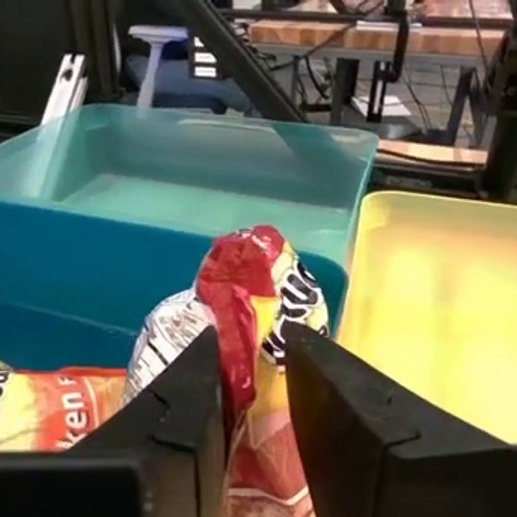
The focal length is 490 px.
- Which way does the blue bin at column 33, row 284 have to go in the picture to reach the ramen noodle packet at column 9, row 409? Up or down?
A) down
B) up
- A
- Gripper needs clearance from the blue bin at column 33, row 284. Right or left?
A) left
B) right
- B
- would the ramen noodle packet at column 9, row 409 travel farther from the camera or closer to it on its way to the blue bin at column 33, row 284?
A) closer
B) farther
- B
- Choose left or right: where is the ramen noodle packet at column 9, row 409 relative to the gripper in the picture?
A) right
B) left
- B
